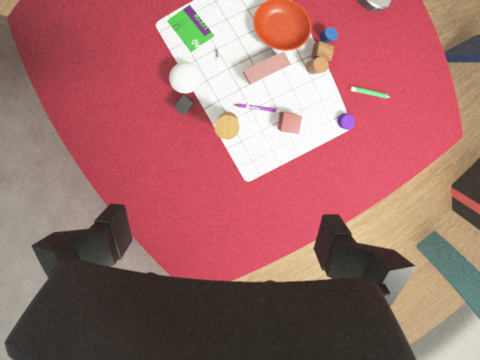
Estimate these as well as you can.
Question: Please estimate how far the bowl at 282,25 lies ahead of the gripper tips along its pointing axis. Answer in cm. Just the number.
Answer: 34.1

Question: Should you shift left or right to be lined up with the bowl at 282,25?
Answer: right

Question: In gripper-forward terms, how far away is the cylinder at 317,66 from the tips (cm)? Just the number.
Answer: 29.9

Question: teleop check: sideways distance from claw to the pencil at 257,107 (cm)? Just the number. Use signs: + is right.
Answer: +4.2

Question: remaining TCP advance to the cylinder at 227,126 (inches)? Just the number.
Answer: 9.8

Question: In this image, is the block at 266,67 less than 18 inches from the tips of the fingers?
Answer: yes

